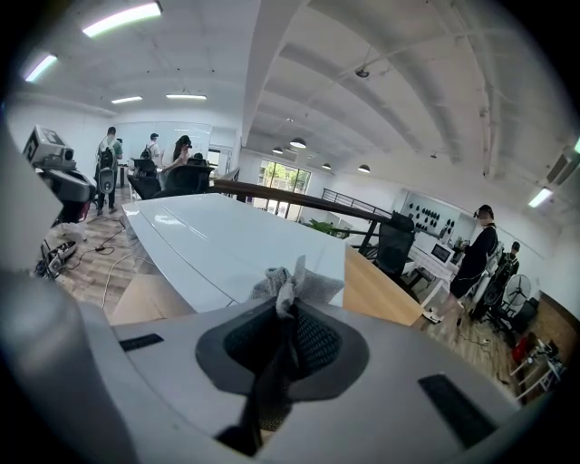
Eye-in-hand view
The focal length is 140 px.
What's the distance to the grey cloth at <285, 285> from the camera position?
Estimated at 0.11 m.

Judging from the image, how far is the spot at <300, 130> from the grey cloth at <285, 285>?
Roughly 6.22 m.

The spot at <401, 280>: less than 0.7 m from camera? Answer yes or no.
no

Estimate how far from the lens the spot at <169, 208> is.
I'd estimate 0.24 m.

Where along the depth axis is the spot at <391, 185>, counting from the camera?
The depth is 4.83 m.

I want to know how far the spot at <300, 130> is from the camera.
Looks like 4.79 m.

